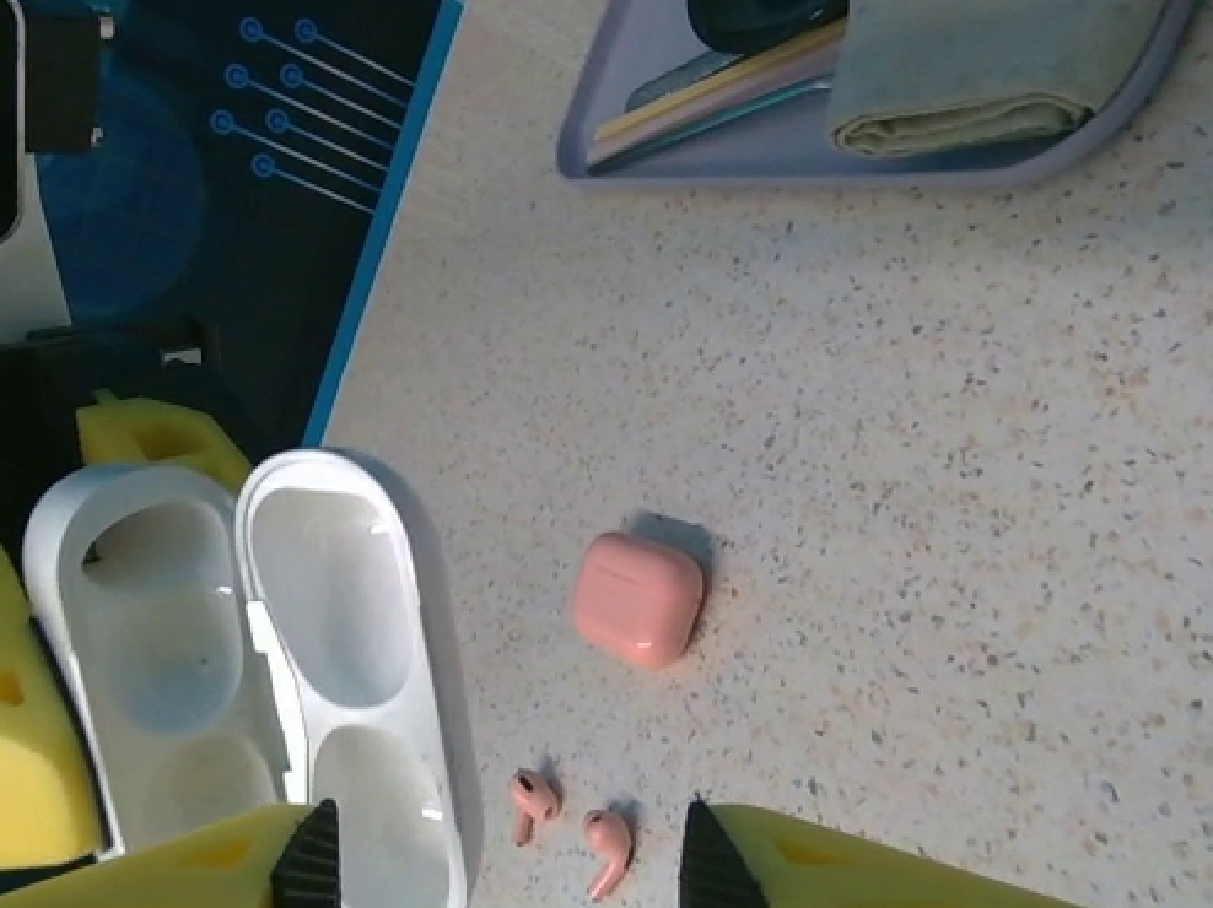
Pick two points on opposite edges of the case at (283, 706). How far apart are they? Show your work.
Real span ~ 3.9 cm
Edges: (79, 723), (437, 694)
Span in the image = sqrt((437 - 79)**2 + (723 - 694)**2) = 359 px
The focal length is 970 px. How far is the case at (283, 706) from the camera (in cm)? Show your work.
Depth = focal length * real span / span in the image = 970 * 3.9 / 359 = 10.5 cm
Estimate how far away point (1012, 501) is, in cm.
25.6
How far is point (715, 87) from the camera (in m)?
0.40
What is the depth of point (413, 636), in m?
0.10
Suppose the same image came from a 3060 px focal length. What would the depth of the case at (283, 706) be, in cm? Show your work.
Depth = focal length * real span / span in the image = 3060 * 3.9 / 359 = 33.2 cm
